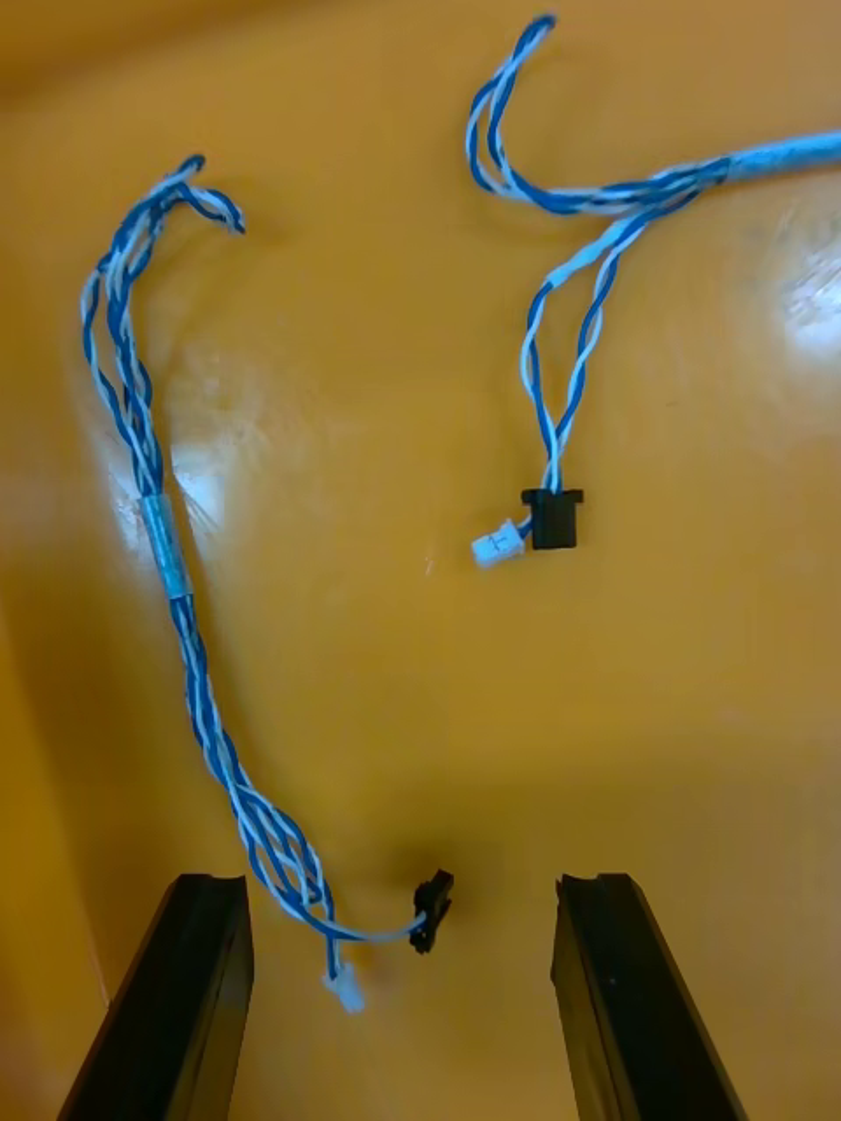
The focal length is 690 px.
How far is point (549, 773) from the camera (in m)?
0.13
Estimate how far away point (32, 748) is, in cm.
14.0
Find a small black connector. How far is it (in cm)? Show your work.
Location: (433, 897)
Endpoints: (427, 951), (435, 874)
Size in pixels = √((435 - 427)² + (951 - 874)²) = 77 px
Actual size ≈ 1.5 cm
Distance = focal length × actual size / size in pixels = 690 × 1.5 / 77 = 13.4 cm
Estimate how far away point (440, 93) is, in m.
0.12
